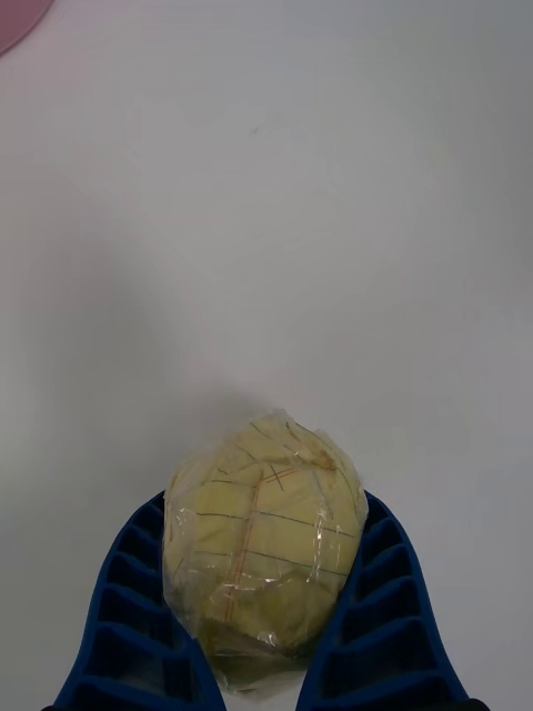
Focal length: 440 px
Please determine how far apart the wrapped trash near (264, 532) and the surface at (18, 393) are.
11.1 cm
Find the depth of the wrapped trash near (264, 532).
9.0 cm
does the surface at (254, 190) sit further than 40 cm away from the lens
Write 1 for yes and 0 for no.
0
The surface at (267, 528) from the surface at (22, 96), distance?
20.1 cm
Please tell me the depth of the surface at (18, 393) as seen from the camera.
15.5 cm
